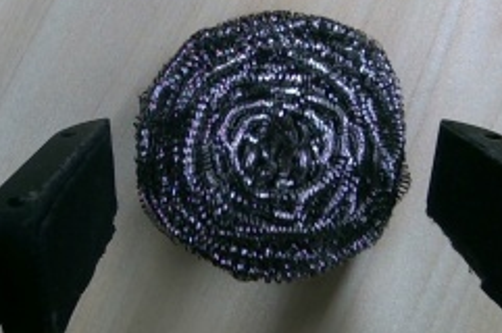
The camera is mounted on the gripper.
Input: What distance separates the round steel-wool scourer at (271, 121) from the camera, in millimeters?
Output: roughly 88 millimeters
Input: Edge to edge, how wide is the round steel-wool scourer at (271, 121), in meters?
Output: roughly 0.054 meters
